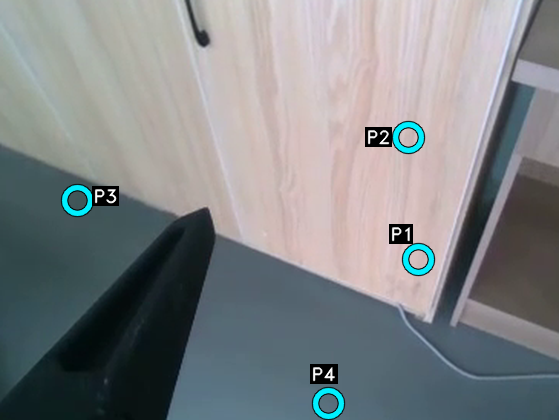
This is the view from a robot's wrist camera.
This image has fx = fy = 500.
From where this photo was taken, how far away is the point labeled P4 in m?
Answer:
0.991
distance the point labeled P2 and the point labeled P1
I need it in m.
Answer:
0.274
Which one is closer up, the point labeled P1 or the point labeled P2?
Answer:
point labeled P2
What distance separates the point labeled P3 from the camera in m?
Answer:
1.428
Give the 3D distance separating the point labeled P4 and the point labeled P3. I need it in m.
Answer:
0.867
